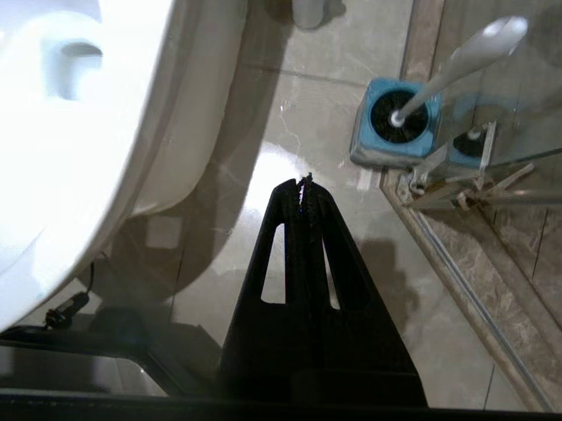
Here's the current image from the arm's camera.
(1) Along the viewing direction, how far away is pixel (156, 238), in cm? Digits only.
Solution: 71.5
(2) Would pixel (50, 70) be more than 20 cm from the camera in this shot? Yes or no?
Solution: Yes
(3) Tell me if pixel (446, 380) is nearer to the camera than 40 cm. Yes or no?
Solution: No
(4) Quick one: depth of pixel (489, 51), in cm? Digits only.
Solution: 28.4
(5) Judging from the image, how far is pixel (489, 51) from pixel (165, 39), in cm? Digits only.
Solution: 26.4
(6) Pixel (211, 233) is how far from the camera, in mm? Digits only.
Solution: 709
